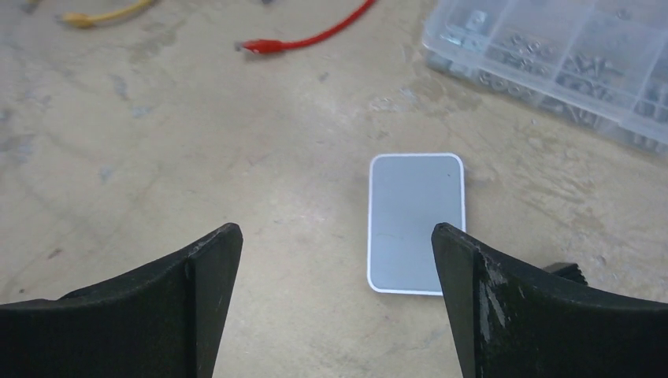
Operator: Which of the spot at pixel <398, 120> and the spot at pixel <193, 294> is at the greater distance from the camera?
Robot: It's the spot at pixel <398, 120>.
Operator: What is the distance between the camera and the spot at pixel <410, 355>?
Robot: I'd estimate 25.2 cm.
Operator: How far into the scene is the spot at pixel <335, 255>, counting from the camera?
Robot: The spot at pixel <335, 255> sits about 27.7 cm away.
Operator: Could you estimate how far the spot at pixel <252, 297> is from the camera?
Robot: Around 28.1 cm.
